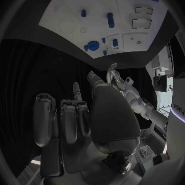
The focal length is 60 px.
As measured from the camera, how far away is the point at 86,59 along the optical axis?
1.535 feet

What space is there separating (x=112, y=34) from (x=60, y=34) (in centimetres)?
21.6

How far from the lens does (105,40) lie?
23.9 centimetres

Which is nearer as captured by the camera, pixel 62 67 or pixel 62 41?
pixel 62 41

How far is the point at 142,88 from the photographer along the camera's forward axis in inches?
43.67

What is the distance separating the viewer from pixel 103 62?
1.735ft

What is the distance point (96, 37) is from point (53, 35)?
18.5 centimetres

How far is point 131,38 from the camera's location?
0.190m

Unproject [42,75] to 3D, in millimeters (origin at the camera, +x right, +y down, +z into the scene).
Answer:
(-600, -167, 559)

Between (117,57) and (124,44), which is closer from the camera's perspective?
(124,44)

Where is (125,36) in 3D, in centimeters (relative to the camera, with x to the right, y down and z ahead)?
(14.0, -19.2, 18.8)

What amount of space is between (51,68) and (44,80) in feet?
0.486

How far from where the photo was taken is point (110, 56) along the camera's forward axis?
410mm

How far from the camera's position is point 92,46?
0.263 meters

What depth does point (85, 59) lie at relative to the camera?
0.463 metres

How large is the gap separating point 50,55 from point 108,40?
760 millimetres

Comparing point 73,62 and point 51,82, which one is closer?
point 51,82
